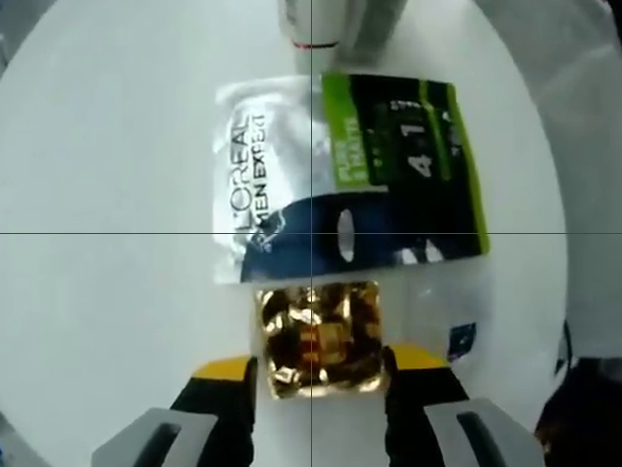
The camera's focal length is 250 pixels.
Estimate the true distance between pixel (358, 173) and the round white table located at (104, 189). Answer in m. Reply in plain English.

The distance from pixel (358, 173) to the round white table located at (104, 189) is 0.163 metres.

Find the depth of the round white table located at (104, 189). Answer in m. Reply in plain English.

The round white table located at (104, 189) sits 0.126 metres from the camera.

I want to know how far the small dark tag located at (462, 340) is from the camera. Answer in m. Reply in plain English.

From the look of it, the small dark tag located at (462, 340) is 0.124 metres from the camera.

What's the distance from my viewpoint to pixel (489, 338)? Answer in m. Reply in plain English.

Relative to the camera, pixel (489, 338) sits at a depth of 0.125 metres.

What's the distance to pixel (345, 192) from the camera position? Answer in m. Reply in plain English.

In camera coordinates, pixel (345, 192) has a depth of 0.126 metres.

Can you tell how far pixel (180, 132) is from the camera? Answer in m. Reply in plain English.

Relative to the camera, pixel (180, 132) sits at a depth of 0.130 metres.

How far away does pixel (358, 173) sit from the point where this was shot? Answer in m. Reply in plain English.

The depth at pixel (358, 173) is 0.127 metres.

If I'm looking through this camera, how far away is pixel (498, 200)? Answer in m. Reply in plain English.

Measured from the camera, pixel (498, 200) is 0.134 metres away.

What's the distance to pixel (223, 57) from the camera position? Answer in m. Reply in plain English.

In this image, the depth of pixel (223, 57) is roughly 0.137 metres.

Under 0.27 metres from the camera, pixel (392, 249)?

yep

